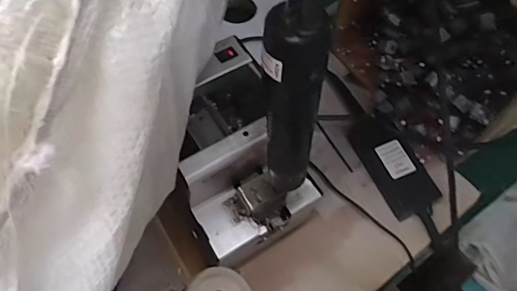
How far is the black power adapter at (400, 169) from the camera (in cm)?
53.3
